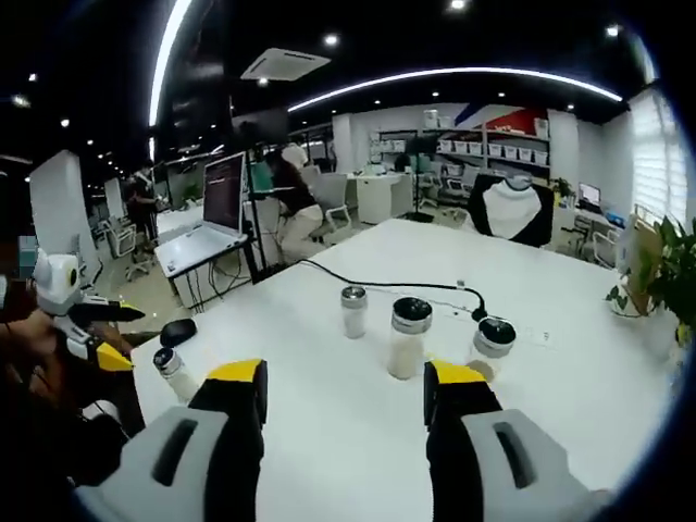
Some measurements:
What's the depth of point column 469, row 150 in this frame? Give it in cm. Approximately 388.0 cm.
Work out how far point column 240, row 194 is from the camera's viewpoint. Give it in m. Approximately 0.568 m.
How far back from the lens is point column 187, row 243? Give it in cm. Approximately 63.2 cm.
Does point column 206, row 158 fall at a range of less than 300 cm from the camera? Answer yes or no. No.
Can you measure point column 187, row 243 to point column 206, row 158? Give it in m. Approximately 4.471 m.
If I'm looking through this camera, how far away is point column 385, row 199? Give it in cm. Approximately 350.7 cm.
